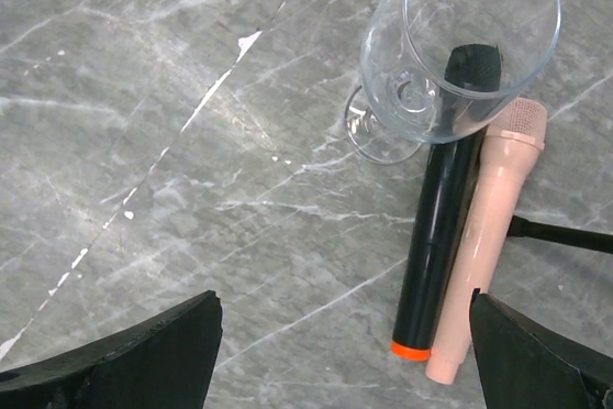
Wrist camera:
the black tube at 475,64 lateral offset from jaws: 88 mm right
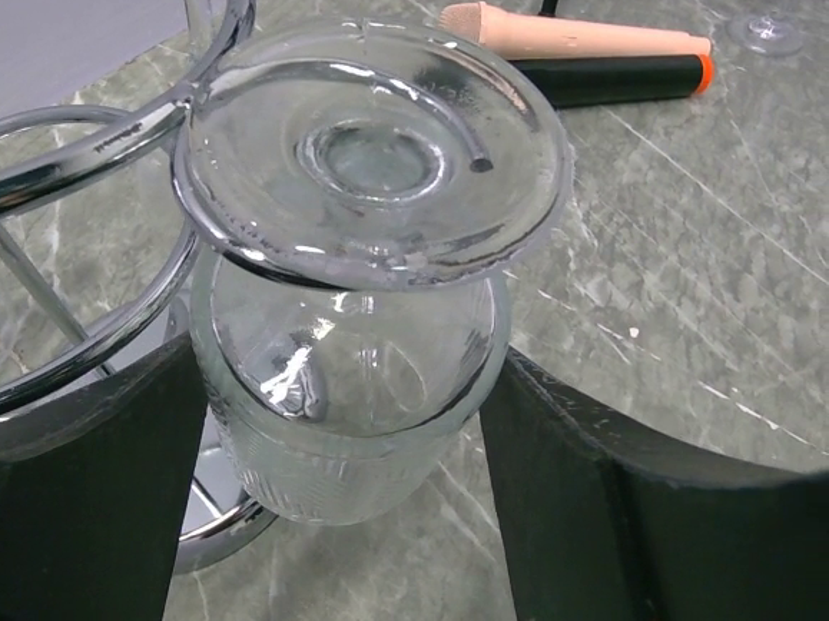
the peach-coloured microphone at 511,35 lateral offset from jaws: 119 mm right
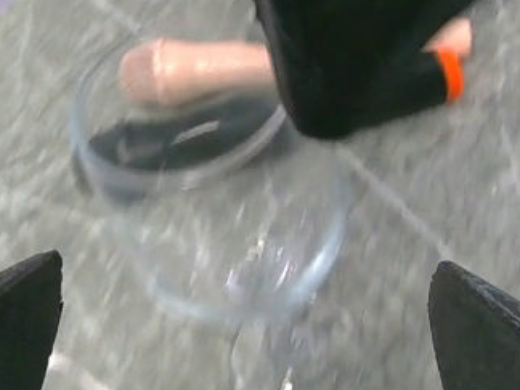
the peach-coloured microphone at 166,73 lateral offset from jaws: 65 mm left
